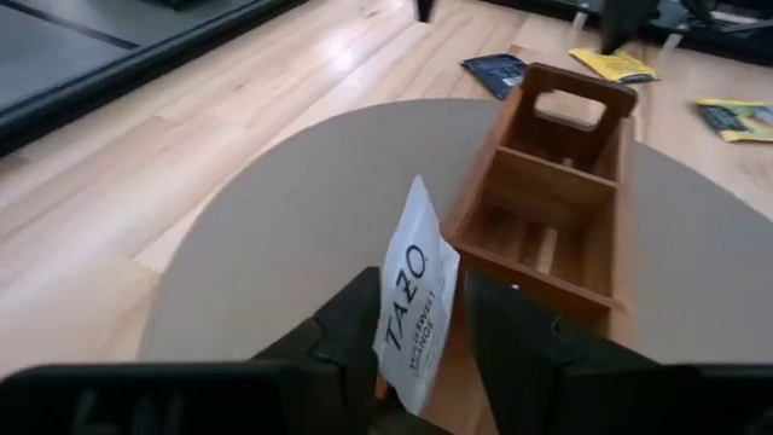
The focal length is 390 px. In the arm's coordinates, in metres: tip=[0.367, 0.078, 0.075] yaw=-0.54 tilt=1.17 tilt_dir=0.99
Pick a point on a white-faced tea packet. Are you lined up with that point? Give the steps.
White-faced tea packet: at (414, 296)
Going straight down, the gripper lands at: (425, 289)
Offset right in the picture ≈ -0.004 m
Offset up in the picture ≈ -0.005 m
Picture right, in the arm's axes = (cos(yaw), sin(yaw)) = (cos(-0.54), sin(-0.54)) = (0.858, -0.514)
Picture up, in the arm's axes = (-sin(yaw), cos(yaw)) = (0.514, 0.858)
Move = offset right * picture right + offset up * picture up = -0.004 * (0.858, -0.514) + (-0.005) * (0.514, 0.858) = (-0.006, -0.002) m
Goal = tip + move = (0.367, 0.078) + (-0.006, -0.002) = (0.361, 0.076) m
Distance to move = sqrt((-0.006)^2 + (-0.002)^2) = 0.006 m
Lined up (within 0.02 m)? 0.006 < 0.02, so yes
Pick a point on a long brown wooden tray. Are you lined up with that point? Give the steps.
Long brown wooden tray: at (550, 212)
Going straight down, the gripper lands at: (425, 289)
Offset right in the picture ≈ 0.084 m
Offset up in the picture ≈ 0.096 m
Picture right, in the arm's axes = (cos(yaw), sin(yaw)) = (cos(-0.54), sin(-0.54)) = (0.858, -0.514)
Picture up, in the arm's axes = (-sin(yaw), cos(yaw)) = (0.514, 0.858)
Move = offset right * picture right + offset up * picture up = 0.084 * (0.858, -0.514) + 0.096 * (0.514, 0.858) = (0.121, 0.039) m
Goal = tip + move = (0.367, 0.078) + (0.121, 0.039) = (0.488, 0.117) m
Distance to move = sqrt(0.121^2 + 0.039^2) = 0.127 m
Lined up (within 0.02 m)? 0.127 >= 0.02, so no
